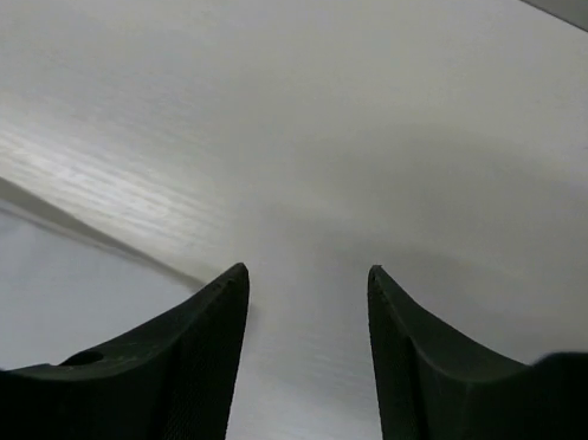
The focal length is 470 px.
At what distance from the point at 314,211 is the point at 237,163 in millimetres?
42

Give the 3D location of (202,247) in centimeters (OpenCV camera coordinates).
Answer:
(-4.2, 1.3, 21.9)

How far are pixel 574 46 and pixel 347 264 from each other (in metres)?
0.162

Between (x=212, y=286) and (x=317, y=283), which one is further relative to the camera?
(x=317, y=283)

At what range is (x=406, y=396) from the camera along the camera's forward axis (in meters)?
0.079

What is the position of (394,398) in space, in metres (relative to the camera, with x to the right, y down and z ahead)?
(0.020, 0.035, 0.091)

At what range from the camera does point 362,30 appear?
21.9 cm

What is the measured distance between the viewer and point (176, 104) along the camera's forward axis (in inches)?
8.48

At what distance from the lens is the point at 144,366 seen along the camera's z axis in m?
0.072

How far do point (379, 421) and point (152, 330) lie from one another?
17.2 cm

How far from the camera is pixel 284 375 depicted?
22.5cm

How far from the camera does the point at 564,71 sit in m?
0.227

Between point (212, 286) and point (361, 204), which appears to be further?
point (361, 204)

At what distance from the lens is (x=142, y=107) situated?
0.703 ft

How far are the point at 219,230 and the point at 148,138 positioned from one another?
0.052 meters

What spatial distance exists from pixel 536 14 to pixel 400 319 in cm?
20.6

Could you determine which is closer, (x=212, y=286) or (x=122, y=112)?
(x=212, y=286)

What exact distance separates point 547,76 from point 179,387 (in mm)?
231

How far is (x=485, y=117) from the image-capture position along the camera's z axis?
0.225 metres

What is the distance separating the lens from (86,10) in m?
0.211

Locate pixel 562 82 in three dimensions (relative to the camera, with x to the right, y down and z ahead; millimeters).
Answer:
(138, -71, 227)
